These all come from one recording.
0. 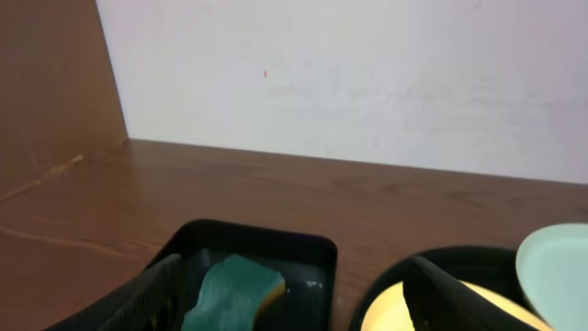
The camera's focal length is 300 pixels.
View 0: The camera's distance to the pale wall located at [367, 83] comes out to 545 mm.
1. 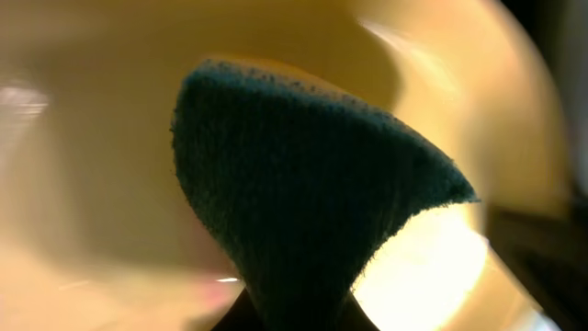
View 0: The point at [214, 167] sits 592 mm from the camera.
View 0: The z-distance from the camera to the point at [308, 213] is 456 mm.
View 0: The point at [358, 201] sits 487 mm from the camera.
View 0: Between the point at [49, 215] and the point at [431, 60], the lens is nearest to the point at [49, 215].
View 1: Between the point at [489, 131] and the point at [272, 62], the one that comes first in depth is the point at [272, 62].
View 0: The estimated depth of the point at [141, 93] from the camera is 653 mm.
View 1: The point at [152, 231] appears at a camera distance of 102 mm.
